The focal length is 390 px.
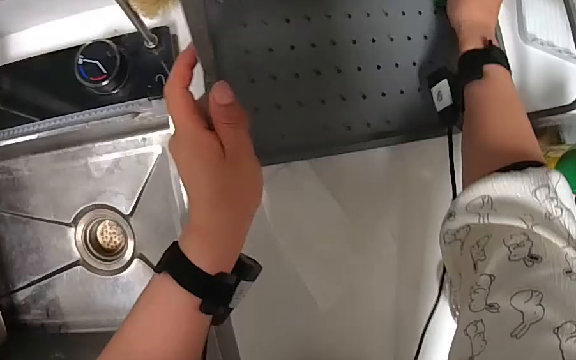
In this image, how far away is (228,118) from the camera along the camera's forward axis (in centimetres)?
25.7

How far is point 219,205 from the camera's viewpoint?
26.7 centimetres

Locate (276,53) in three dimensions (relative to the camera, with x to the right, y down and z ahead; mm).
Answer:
(-12, -141, 422)

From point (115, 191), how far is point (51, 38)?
0.959 feet

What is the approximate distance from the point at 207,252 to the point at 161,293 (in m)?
0.049

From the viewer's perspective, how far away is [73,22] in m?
0.380

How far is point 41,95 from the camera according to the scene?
1077mm

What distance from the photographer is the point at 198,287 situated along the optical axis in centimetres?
28.1

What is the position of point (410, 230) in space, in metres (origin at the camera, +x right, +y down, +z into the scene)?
(0.156, 0.066, 0.482)

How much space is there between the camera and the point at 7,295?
1.920 feet

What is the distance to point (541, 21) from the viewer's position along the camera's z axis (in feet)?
1.632

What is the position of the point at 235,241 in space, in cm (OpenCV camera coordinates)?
(-3.9, 4.6, 28.8)

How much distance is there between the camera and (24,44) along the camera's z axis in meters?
0.380

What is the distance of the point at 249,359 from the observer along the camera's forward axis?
0.448 m
